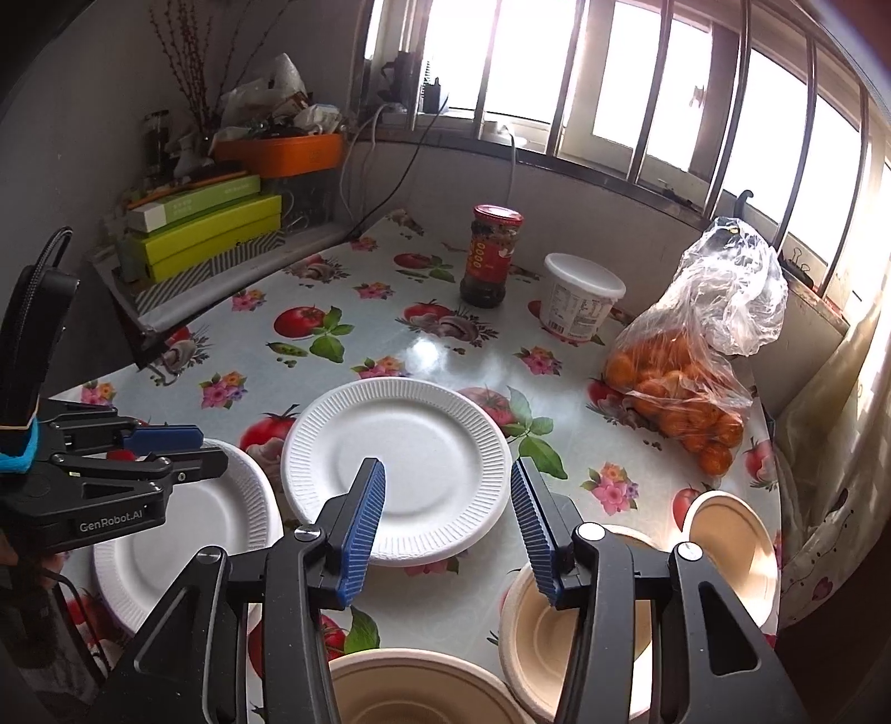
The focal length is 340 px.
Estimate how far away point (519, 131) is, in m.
0.477
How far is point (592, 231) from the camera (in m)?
0.491
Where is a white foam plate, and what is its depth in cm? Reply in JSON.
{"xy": [444, 453], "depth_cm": 27.8}
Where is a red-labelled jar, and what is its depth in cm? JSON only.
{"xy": [496, 224], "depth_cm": 39.4}
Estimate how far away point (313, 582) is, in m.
0.063
